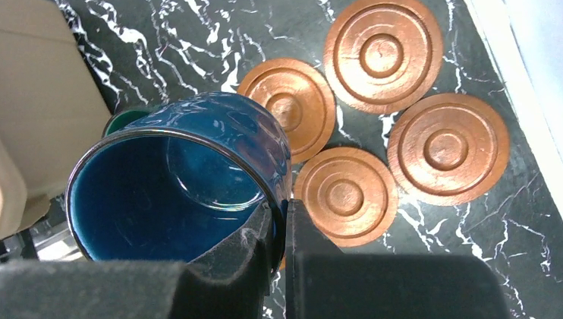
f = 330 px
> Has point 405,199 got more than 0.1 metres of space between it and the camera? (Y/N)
Y
